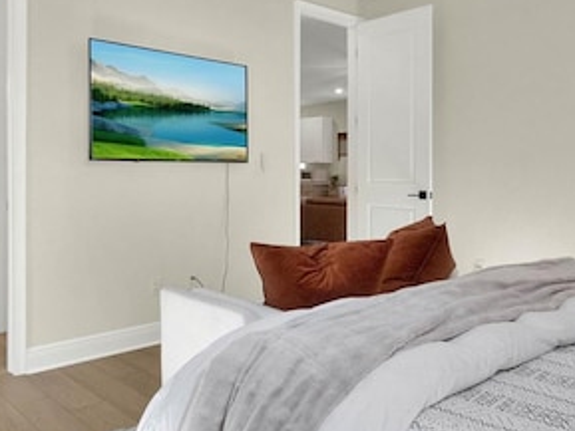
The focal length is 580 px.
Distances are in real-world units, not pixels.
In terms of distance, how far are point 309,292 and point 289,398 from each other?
74 cm

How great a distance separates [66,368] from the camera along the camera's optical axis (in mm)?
3214

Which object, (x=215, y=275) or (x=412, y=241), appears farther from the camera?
(x=215, y=275)

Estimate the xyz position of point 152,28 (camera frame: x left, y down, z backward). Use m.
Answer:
(0.88, -1.21, -3.59)

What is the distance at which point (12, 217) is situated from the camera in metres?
3.07

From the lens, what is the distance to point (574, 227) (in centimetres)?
395

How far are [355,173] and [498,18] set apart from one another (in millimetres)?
1687

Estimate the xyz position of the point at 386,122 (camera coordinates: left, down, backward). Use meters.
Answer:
(-0.82, -0.79, -4.76)

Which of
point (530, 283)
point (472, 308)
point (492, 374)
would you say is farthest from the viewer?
point (530, 283)

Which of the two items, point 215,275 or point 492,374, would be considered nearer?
point 492,374

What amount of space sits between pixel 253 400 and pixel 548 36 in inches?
144

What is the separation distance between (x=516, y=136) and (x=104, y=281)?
3.01 meters

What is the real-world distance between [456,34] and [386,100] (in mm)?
734

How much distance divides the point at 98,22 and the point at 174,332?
6.86 ft

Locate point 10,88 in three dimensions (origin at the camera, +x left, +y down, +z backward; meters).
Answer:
(1.51, -0.70, -3.03)

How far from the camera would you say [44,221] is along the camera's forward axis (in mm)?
3186

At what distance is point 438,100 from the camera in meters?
4.59

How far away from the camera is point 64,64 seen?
319 centimetres

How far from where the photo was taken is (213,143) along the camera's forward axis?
3931 mm

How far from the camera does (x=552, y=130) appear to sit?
13.2ft

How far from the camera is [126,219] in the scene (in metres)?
3.55

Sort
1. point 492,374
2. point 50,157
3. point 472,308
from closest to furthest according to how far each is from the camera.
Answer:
1. point 492,374
2. point 472,308
3. point 50,157

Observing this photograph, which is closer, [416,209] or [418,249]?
[418,249]
